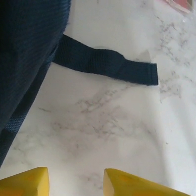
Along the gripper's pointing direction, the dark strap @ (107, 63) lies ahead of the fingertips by 0.10 metres.
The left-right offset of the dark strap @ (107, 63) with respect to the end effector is 0.03 metres to the right.
